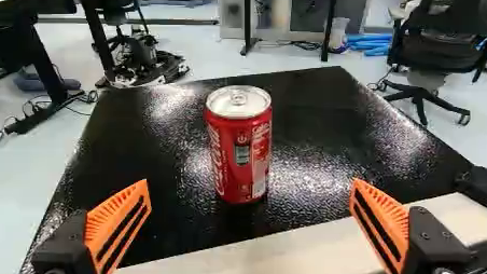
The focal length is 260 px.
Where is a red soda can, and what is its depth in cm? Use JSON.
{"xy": [238, 109], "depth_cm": 20.8}
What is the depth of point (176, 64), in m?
2.301
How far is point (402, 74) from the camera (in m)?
2.384
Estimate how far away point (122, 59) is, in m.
2.239
